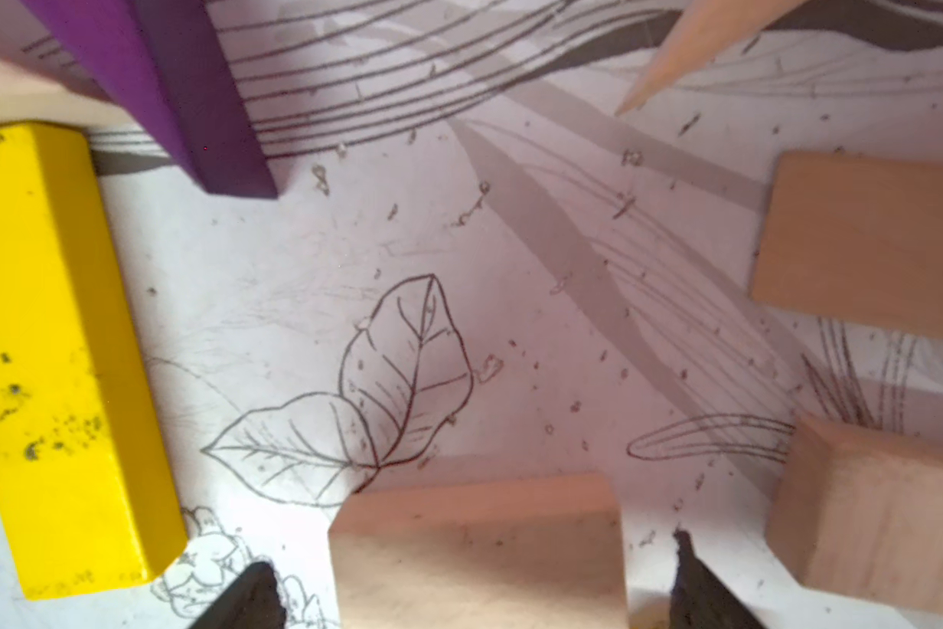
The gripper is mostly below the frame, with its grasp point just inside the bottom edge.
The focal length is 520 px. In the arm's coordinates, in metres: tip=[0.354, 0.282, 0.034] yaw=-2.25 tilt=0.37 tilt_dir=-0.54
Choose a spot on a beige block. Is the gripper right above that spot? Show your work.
Beige block: at (467, 570)
Where the gripper would land: (479, 561)
Offset right in the image ≈ -0.002 m
Offset up in the image ≈ -0.002 m
Image right, in the arm's axes = (cos(yaw), sin(yaw)) = (cos(-2.25), sin(-2.25)) = (-0.628, -0.778)
Image up, in the arm's axes = (-sin(yaw), cos(yaw)) = (0.778, -0.628)
Move = offset right × image right + offset up × image up = -0.002 × (-0.628, -0.778) + (-0.002) × (0.778, -0.628) = (0.000, 0.003) m
Target = tip + move = (0.354, 0.282) + (0.000, 0.003) = (0.354, 0.285) m
Length of the move = √(0.000² + 0.003²) = 0.003 m
Lined up (within 0.02 m)? 0.003 < 0.02, so yes
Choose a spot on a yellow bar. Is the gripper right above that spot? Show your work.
Yellow bar: at (3, 200)
Where the gripper would land: (479, 561)
Offset right in the image ≈ -0.092 m
Offset up in the image ≈ 0.066 m
Image right, in the arm's axes = (cos(yaw), sin(yaw)) = (cos(-2.25), sin(-2.25)) = (-0.628, -0.778)
Image up, in the arm's axes = (-sin(yaw), cos(yaw)) = (0.778, -0.628)
Move = offset right × image right + offset up × image up = -0.092 × (-0.628, -0.778) + 0.066 × (0.778, -0.628) = (0.109, 0.030) m
Target = tip + move = (0.354, 0.282) + (0.109, 0.030) = (0.463, 0.312) m
Length of the move = √(0.109² + 0.030²) = 0.113 m
Lined up (within 0.02 m)? 0.113 ≥ 0.02, so no
